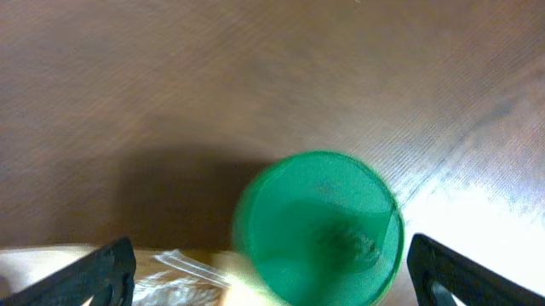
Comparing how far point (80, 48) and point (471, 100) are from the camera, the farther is point (471, 100).
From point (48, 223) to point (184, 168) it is 0.089 m.
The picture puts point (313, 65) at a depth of 0.211 m.
